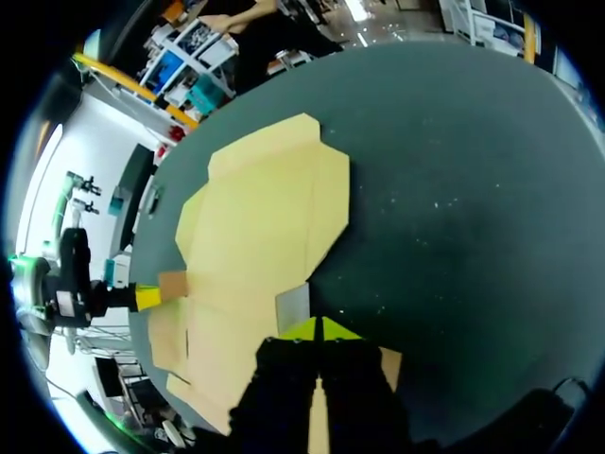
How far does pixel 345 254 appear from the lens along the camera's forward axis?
147 millimetres

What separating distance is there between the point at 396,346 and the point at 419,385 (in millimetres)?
37

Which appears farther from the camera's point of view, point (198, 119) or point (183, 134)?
point (183, 134)

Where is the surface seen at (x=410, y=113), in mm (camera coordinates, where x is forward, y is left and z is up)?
(149, -93, 127)

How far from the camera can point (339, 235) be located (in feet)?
0.498

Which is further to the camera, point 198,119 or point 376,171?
point 198,119

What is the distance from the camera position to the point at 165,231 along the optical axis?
317 mm

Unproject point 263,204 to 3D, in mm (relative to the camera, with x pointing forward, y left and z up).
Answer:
(193, 54, 39)

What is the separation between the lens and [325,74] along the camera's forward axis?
224mm

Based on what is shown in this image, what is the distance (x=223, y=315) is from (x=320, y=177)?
172mm

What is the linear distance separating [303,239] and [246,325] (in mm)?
101

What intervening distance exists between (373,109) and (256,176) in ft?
0.495

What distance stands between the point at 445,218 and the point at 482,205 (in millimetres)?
35

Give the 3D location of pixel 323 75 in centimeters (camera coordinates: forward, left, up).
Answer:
(22.5, -1.2, 26.0)

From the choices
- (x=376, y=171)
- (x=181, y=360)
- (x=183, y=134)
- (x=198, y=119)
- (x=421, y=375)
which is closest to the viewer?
(x=421, y=375)

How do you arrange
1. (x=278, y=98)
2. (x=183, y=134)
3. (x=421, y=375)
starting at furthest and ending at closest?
(x=183, y=134) > (x=278, y=98) > (x=421, y=375)

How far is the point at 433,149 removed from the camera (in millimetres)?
133

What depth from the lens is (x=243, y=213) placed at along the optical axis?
8.04 inches

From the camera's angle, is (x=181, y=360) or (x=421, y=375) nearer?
(x=421, y=375)

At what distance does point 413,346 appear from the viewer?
0.109 metres

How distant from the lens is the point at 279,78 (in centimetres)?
28.4

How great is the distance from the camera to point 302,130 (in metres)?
0.190

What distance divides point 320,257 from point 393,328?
0.073 meters
